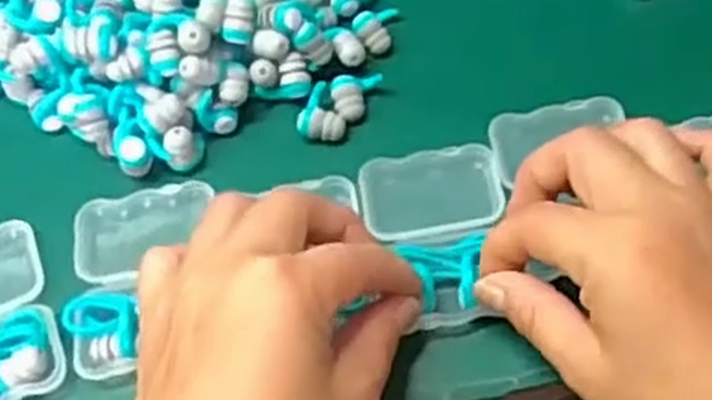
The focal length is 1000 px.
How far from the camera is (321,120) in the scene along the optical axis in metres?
0.417

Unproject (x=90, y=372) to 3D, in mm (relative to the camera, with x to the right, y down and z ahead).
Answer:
(-97, 63, 377)

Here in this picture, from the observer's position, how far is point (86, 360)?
1.236 feet

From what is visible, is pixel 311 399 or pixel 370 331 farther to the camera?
pixel 370 331

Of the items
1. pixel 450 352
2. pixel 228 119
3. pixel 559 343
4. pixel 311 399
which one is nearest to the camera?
pixel 311 399

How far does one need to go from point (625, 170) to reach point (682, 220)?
29 millimetres

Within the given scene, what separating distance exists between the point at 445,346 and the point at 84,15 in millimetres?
209

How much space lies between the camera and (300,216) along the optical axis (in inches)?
13.43

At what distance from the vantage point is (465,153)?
40.8cm

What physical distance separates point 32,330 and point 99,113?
9.4 cm

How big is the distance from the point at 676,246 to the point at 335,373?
0.113m

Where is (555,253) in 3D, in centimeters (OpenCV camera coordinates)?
(6.5, 1.8, 32.2)

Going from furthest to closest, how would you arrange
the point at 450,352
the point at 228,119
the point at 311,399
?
the point at 228,119 > the point at 450,352 > the point at 311,399

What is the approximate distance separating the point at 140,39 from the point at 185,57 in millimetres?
25

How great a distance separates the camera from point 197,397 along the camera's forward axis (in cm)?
30.0

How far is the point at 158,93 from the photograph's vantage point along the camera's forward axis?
41.9 cm

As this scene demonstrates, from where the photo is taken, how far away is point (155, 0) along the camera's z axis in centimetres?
42.3

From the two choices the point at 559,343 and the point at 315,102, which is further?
the point at 315,102

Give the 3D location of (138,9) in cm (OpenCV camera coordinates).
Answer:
(-9.1, -8.0, 42.5)

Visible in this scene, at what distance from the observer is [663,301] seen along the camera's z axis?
298 mm

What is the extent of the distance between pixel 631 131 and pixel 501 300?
0.248 feet

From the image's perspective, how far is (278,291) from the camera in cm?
30.1

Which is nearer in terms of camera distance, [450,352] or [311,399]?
[311,399]
